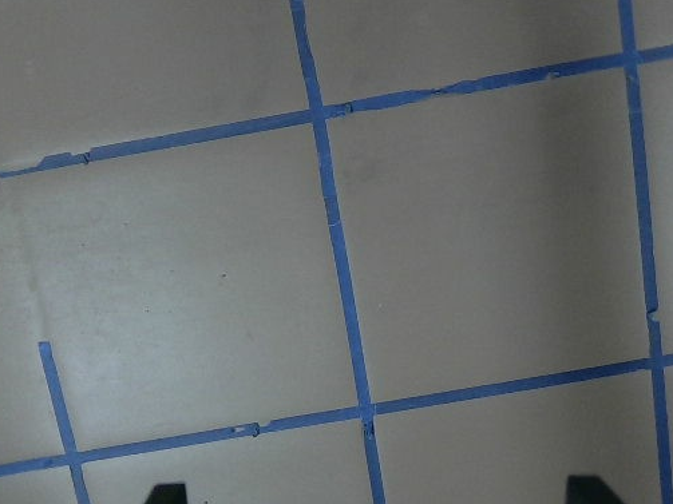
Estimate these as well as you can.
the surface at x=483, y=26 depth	471 mm
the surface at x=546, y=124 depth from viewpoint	482 mm
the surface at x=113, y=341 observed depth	499 mm
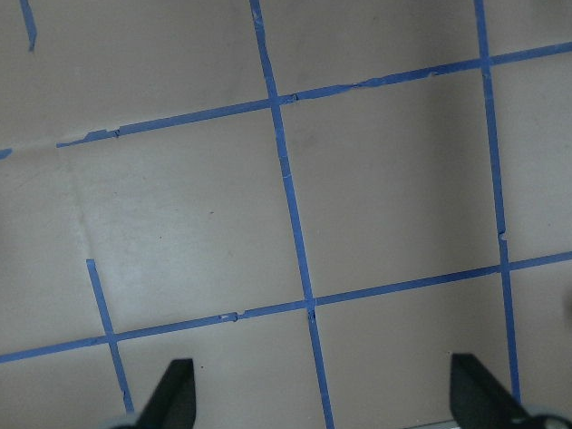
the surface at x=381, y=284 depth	512 mm
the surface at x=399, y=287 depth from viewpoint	513 mm
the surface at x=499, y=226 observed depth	500 mm
